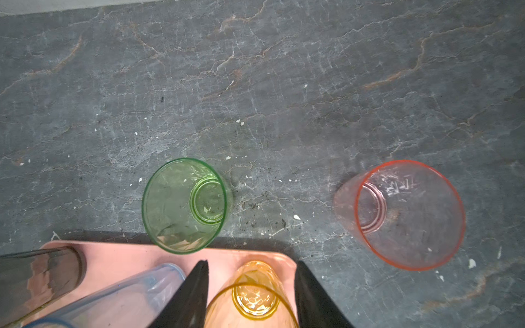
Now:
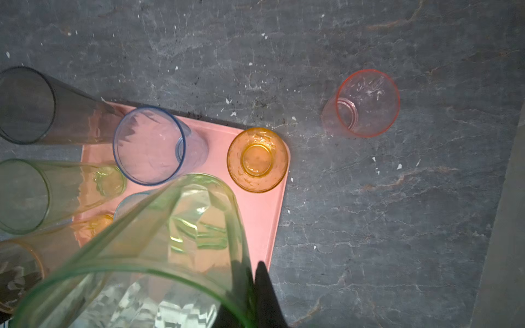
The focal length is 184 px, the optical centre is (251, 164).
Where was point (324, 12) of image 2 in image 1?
[307, 81]
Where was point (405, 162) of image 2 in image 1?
[478, 255]
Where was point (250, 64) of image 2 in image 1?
[228, 158]
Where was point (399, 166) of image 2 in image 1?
[472, 263]
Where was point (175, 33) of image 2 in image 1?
[137, 140]
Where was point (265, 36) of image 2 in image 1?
[241, 122]
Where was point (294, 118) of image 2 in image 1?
[296, 217]
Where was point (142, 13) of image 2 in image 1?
[99, 126]
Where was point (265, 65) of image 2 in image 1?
[247, 156]
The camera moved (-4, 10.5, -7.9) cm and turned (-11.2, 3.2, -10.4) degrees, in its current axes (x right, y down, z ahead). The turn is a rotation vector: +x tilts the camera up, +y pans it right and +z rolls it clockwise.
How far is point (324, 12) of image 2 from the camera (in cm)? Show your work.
In image 1: (307, 81)
Lens distortion: small, but non-square pixels can throw off triangulation
Estimated depth ≈ 32.9 cm
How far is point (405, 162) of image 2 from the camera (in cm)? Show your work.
In image 1: (478, 255)
Lens distortion: small, but non-square pixels can throw off triangulation
Estimated depth ≈ 33.3 cm
